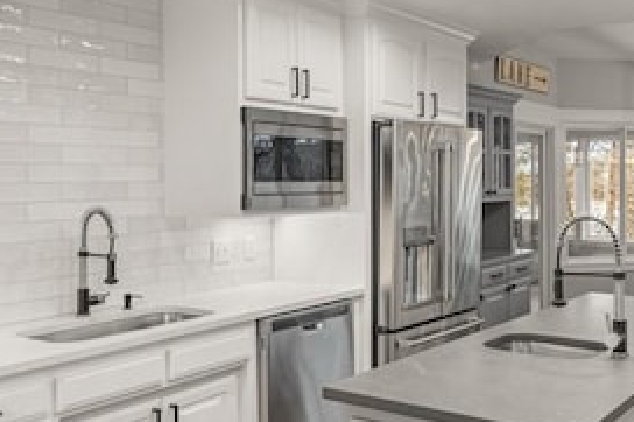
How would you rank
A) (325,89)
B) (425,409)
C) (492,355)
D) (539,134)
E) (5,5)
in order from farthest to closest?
1. (539,134)
2. (325,89)
3. (5,5)
4. (492,355)
5. (425,409)

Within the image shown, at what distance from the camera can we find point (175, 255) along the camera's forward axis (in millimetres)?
3975

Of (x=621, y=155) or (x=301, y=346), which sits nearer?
(x=301, y=346)

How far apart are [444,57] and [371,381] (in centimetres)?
301

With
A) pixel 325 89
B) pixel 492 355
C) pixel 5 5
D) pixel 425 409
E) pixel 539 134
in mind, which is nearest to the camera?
pixel 425 409

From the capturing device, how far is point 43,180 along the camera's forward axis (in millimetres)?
3517

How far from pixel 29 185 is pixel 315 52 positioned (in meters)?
1.44

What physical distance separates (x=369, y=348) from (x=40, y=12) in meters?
2.08

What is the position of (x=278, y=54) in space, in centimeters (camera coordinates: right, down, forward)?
(-15, -71, 387)

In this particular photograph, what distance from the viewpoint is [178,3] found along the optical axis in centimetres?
390

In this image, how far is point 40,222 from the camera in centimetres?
351

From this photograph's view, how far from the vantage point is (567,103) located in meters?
7.86

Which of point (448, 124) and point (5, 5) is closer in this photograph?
point (5, 5)

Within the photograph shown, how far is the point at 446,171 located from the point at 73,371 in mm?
2285

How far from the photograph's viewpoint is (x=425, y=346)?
4.27 metres

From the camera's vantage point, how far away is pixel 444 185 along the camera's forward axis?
4.40 metres

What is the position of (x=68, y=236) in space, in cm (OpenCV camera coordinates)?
(-99, 11, 359)

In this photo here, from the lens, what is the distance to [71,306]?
11.8ft

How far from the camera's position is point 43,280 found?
3500 millimetres

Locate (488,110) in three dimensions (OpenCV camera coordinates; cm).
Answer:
(123, -71, 572)

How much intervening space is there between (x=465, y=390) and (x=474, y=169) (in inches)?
108

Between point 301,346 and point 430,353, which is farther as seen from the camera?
point 301,346

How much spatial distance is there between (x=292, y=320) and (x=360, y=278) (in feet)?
1.97
